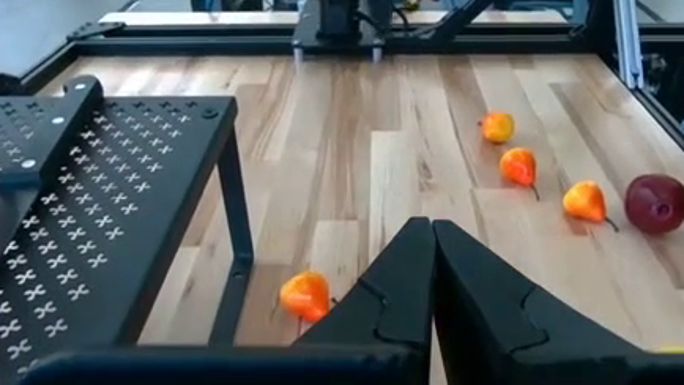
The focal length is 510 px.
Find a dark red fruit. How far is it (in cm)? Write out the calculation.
Location: (654, 194)
Opposite edges: (656, 174), (656, 234)
Span in the image = 234 - 174 = 60 px
Physical span ≈ 4.7 cm
Depth = focal length × physical span / span in the image = 510 × 4.7 / 60 = 40.0 cm
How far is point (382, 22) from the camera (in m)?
0.44
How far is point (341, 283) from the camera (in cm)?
36.7
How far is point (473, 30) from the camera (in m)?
0.75
